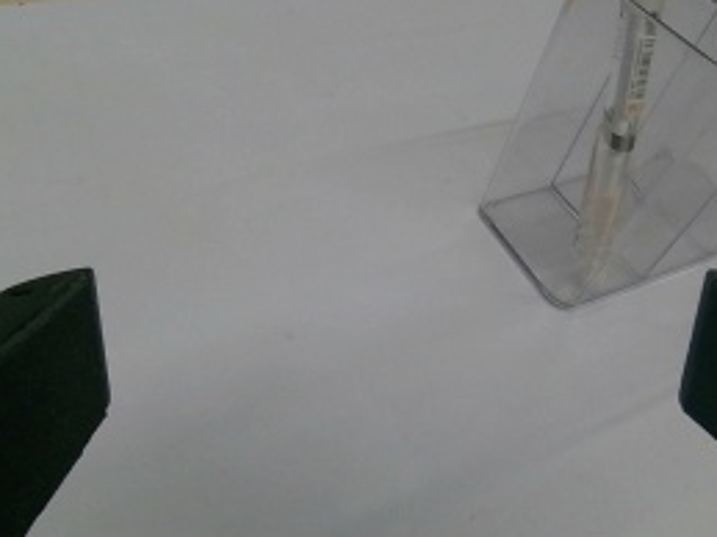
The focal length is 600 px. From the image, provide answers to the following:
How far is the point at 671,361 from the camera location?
0.217m

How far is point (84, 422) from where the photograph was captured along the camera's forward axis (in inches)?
3.20

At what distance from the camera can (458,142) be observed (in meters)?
0.279

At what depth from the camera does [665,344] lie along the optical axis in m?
0.222

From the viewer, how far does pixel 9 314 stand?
73 mm

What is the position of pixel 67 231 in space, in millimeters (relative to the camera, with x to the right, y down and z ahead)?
(-102, -13, 211)

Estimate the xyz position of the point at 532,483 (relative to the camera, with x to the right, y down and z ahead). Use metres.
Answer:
(0.052, 0.065, 0.179)

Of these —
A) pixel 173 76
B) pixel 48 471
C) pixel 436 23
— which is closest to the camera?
pixel 48 471

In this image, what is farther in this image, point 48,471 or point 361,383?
point 361,383

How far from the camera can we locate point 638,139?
176 mm

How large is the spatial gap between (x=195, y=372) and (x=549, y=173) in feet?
0.447

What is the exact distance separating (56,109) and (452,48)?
20.2 cm

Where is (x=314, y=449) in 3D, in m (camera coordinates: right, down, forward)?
(-0.013, 0.053, 0.175)

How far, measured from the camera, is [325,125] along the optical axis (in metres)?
0.271

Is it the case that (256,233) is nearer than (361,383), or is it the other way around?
(361,383)

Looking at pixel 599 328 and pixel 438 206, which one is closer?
pixel 599 328

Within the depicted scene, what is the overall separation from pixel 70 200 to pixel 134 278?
45 mm

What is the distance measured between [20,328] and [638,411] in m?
0.192

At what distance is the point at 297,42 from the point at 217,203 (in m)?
0.123

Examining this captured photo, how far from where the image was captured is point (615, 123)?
181 millimetres

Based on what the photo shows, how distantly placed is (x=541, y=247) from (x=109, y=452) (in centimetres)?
16.0

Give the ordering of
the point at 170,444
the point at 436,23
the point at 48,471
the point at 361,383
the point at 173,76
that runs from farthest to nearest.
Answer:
the point at 436,23
the point at 173,76
the point at 361,383
the point at 170,444
the point at 48,471

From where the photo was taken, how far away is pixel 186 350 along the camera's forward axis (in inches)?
7.43
